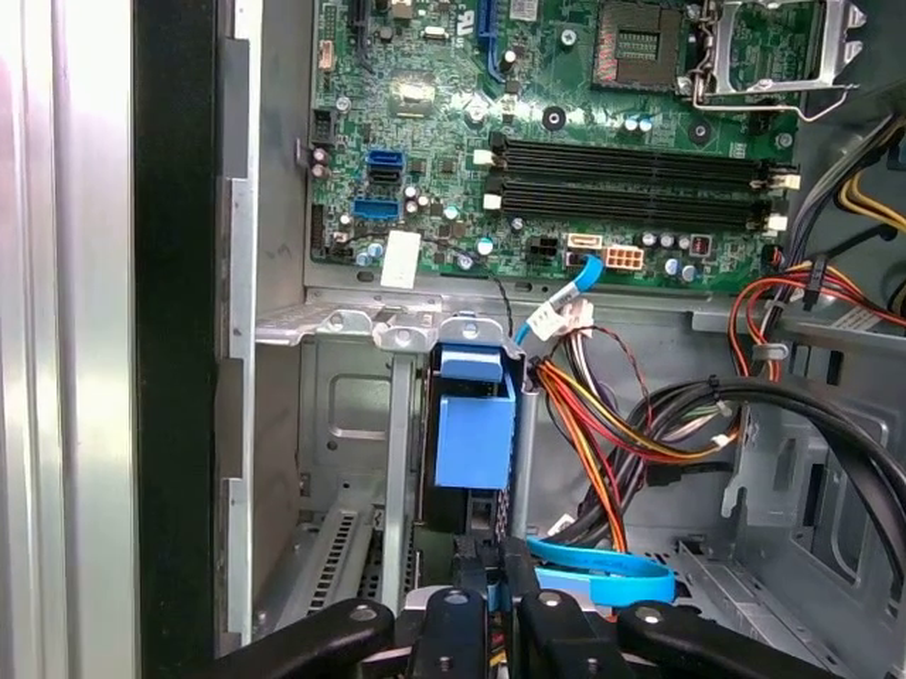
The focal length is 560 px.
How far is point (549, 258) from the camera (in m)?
0.28
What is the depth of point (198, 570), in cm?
14.2
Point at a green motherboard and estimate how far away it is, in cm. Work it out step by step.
Location: (564, 88)
Edges: (312, 125), (791, 152)
Size in the image = sqrt((791 - 312)^2 + (152 - 125)^2) = 480 px
Physical size ≈ 24.0 cm
Distance from the camera = focal length * physical size / size in the image = 560 * 24.0 / 480 = 28.0 cm
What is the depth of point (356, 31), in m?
0.27
